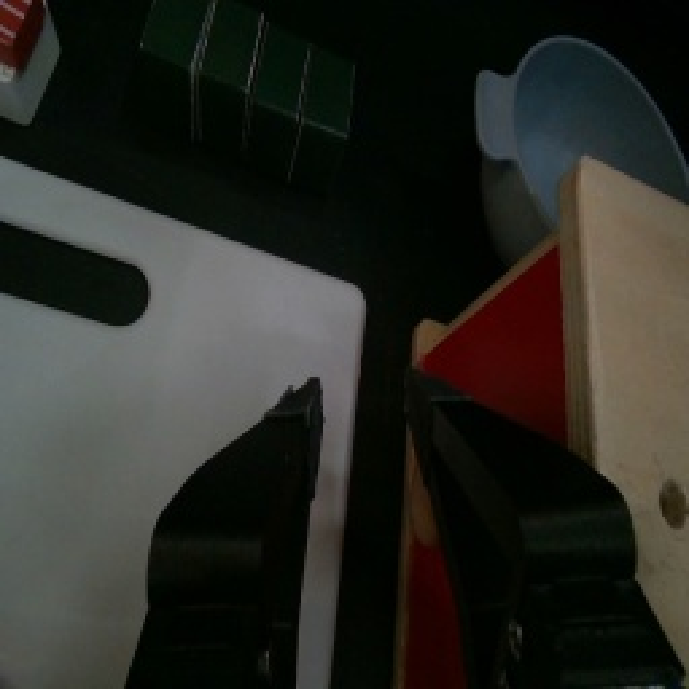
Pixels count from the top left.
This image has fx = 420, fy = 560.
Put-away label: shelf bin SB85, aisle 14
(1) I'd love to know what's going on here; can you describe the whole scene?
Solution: A dimly lit dark surface is seen past two black gripper fingers. A white board with a slot-shaped handle hole lies on the left, and a wooden item with red panels stands on the right. Behind them are a dark green boxy object with pale lines, a blue-grey bowl, and part of a red and white object in the corner.
(2) If you measured from the camera, would the point at (270,52) or the blue-grey bowl near (569,122) be closer?
Solution: Closer: the point at (270,52)
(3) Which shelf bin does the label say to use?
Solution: SB85
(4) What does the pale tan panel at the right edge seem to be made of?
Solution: Wood, probably plywood
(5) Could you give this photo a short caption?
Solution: A black gripper reaches over a dark tabletop scattered with household items.
